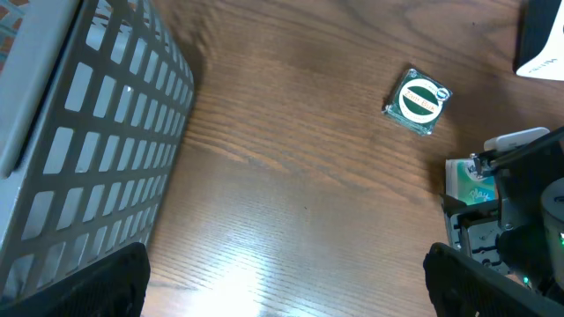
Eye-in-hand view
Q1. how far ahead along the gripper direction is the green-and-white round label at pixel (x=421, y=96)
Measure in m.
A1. Around 0.288m.

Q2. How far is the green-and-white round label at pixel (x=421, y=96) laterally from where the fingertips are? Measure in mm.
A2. 173mm right.

